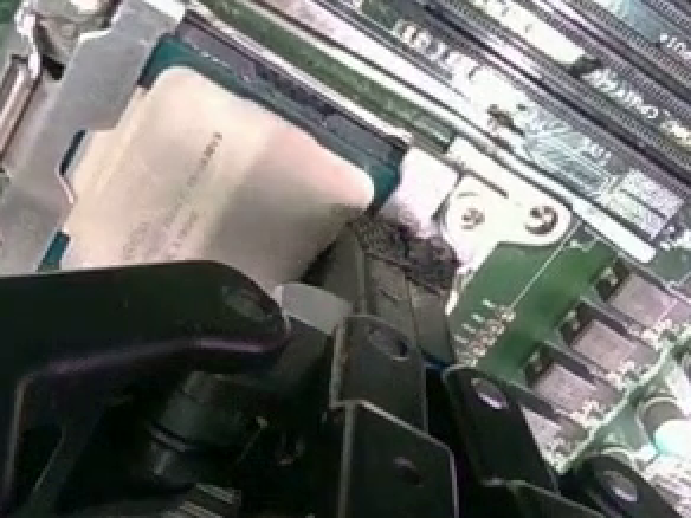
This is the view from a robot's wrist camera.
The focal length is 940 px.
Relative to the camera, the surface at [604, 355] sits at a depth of 0.166 m.
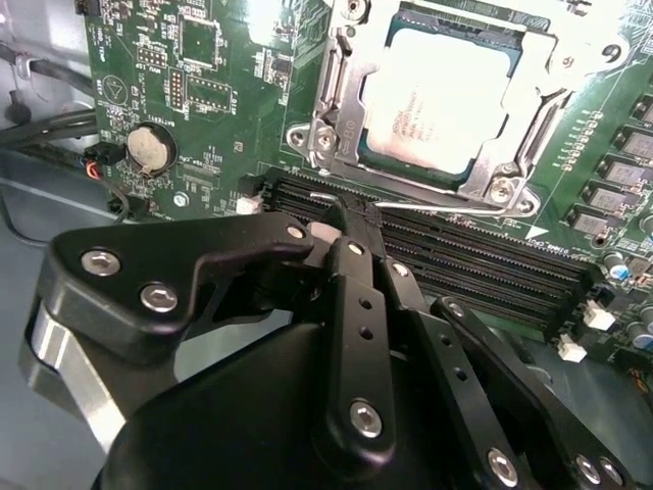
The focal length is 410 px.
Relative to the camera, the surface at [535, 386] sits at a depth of 0.096 m.
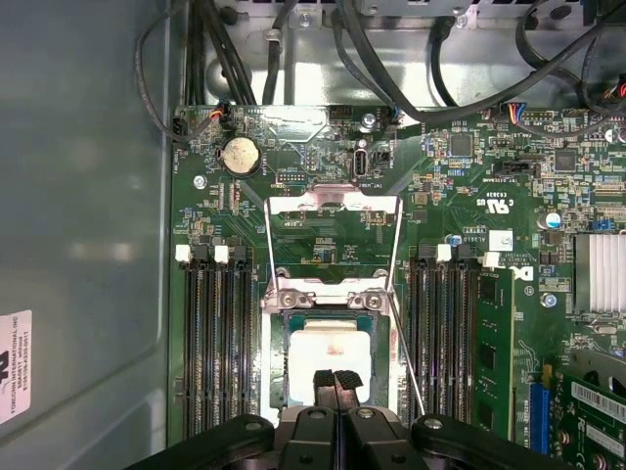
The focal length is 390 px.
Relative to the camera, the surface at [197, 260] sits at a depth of 0.204 m.
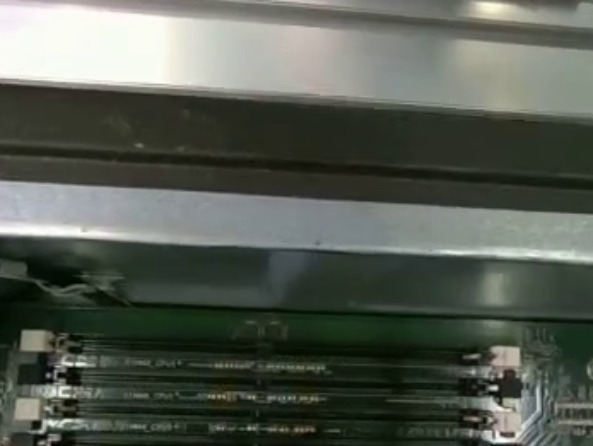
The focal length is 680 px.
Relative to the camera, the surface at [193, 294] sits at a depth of 0.201 m.
